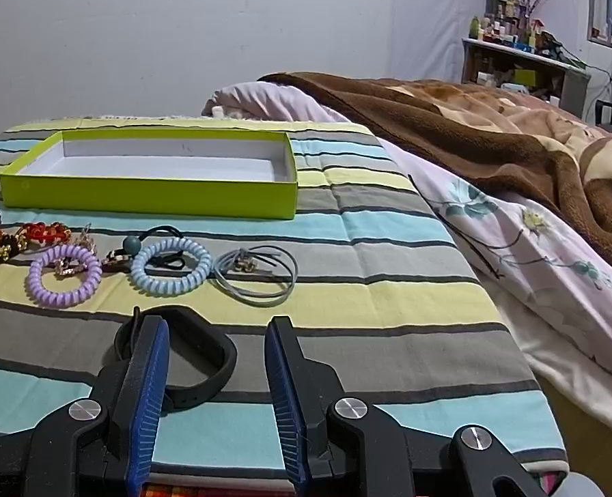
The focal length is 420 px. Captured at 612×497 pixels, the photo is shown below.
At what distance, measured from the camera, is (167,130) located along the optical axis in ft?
1.486

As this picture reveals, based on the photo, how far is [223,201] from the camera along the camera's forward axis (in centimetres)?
34.2

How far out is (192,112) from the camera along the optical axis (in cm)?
152.6

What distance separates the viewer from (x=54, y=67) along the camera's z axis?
114.5cm

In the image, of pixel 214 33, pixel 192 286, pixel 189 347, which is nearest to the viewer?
pixel 189 347

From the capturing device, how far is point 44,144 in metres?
0.395

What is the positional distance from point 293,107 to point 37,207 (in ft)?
1.845

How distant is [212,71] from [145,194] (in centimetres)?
133.6

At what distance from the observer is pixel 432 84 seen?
1119 millimetres

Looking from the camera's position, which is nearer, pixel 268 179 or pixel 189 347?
pixel 189 347

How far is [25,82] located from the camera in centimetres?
110.9

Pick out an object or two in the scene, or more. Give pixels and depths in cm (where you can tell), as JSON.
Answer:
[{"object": "brown blanket", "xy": [559, 149], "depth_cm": 68.7}, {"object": "lime green open box", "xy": [149, 176]}, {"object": "light blue coil ring", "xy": [171, 275]}, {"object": "purple coil ring", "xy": [65, 275]}, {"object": "black wristband", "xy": [197, 360], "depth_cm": 21.0}]

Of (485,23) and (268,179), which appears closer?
(268,179)

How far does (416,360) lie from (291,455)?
166 mm

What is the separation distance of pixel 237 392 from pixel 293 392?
0.117 m

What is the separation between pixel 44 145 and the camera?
1.294 feet

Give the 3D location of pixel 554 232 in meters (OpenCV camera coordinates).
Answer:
(0.323, -0.015, 0.472)

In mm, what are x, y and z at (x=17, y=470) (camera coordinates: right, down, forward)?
(-50, 43, 56)
